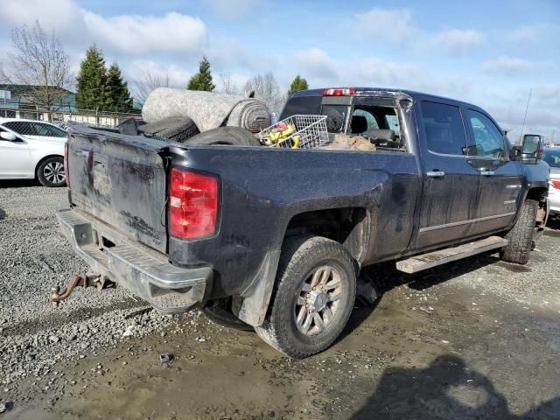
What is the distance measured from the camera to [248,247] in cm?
275

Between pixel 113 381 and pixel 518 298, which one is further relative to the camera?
pixel 518 298

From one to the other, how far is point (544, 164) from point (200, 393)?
5.59 m

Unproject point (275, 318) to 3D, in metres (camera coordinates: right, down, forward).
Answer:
(-0.03, 0.74, 3.05)

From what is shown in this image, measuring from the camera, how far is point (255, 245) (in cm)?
279

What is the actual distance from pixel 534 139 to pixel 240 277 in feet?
14.3

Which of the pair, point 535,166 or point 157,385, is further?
point 535,166

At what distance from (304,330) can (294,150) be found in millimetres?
1324

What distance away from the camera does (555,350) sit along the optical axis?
3836 millimetres

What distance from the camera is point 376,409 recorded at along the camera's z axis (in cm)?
288

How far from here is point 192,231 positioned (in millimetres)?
2547

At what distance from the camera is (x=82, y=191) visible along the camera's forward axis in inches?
140

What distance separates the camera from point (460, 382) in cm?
324

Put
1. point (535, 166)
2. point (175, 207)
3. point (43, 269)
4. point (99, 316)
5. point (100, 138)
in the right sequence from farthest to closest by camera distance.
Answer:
1. point (535, 166)
2. point (43, 269)
3. point (99, 316)
4. point (100, 138)
5. point (175, 207)

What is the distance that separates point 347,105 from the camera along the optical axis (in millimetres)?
4504

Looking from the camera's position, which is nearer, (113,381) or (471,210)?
(113,381)

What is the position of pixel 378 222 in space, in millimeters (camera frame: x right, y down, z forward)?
(782, 101, 3596)

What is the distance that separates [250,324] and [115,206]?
47.9 inches

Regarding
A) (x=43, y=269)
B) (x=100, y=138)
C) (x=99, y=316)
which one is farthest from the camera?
(x=43, y=269)

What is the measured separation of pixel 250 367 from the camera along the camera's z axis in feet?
10.6

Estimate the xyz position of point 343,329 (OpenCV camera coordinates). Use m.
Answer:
(0.54, 1.02, 3.88)

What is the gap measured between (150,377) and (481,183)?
3.67 m

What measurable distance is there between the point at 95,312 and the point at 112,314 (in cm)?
15
